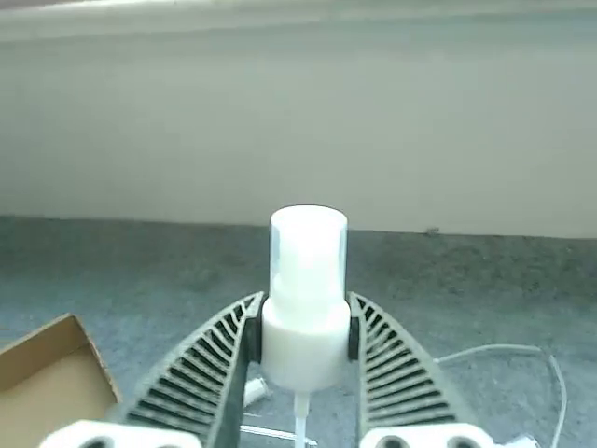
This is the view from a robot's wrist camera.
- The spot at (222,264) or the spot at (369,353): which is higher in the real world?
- the spot at (369,353)
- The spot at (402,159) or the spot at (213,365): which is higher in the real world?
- the spot at (213,365)
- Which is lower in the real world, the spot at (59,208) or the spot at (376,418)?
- the spot at (59,208)
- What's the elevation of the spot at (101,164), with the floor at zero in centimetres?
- ~9.1 centimeters
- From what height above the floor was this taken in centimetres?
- ~33.2 centimeters
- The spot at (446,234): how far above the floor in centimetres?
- ~0.0 centimeters
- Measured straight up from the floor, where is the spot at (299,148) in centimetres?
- ~11.2 centimeters
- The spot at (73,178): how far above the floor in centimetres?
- ~7.0 centimeters
